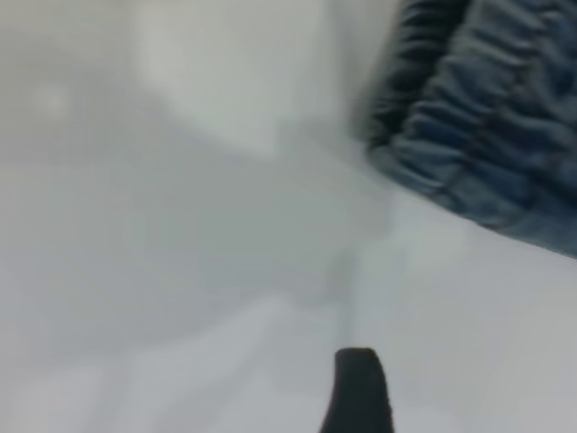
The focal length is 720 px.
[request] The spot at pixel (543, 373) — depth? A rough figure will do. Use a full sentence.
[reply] From the viewpoint of this photo, the spot at pixel (543, 373) is 22 centimeters away.
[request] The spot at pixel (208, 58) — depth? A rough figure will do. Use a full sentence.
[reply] From the viewpoint of this photo, the spot at pixel (208, 58) is 18 centimeters away.
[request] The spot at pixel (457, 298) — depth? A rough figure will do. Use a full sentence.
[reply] From the viewpoint of this photo, the spot at pixel (457, 298) is 21 centimeters away.
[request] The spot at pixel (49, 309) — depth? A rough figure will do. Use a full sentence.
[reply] From the viewpoint of this photo, the spot at pixel (49, 309) is 18 centimeters away.
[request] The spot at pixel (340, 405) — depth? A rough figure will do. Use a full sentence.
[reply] From the viewpoint of this photo, the spot at pixel (340, 405) is 10 centimeters away.
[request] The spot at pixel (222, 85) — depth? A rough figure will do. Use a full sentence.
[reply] From the viewpoint of this photo, the spot at pixel (222, 85) is 18 centimeters away.
